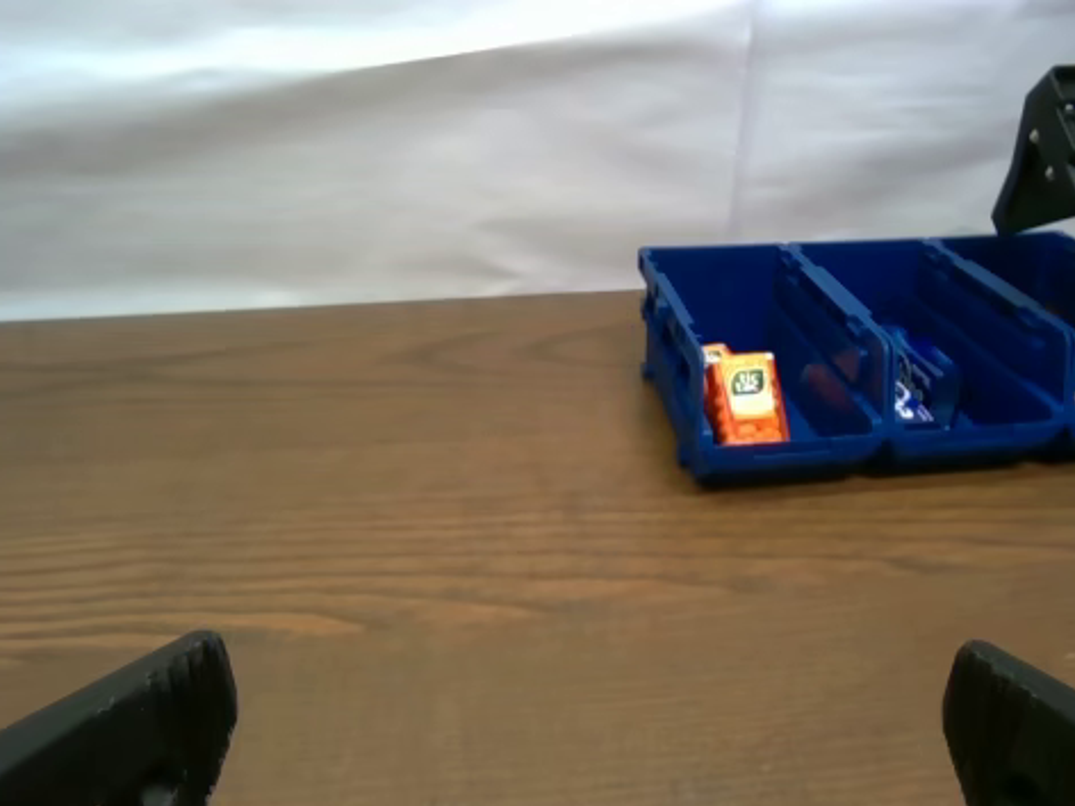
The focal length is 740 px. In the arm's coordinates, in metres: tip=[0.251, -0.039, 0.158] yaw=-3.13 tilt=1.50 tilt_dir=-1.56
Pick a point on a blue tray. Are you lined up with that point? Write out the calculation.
Blue tray: at (1053, 322)
Spot straight below the gripper: below the image
Error right in the image: about 0.233 m
Error up in the image: about 0.303 m
Image right, in the arm's axes = (cos(yaw), sin(yaw)) = (cos(-3.13), sin(-3.13)) = (-1.000, -0.012)
Image up, in the arm's axes = (-sin(yaw), cos(yaw)) = (0.012, -1.000)
Move = error right * image right + error up * image up = 0.233 * (-1.000, -0.012) + 0.303 * (0.012, -1.000) = (-0.229, -0.306) m
Target = tip + move = (0.251, -0.039) + (-0.229, -0.306) = (0.022, -0.345) m
Distance to move = sqrt((-0.229)^2 + (-0.306)^2) = 0.382 m
Lined up (within 0.02 m)? 0.382 >= 0.02, so no
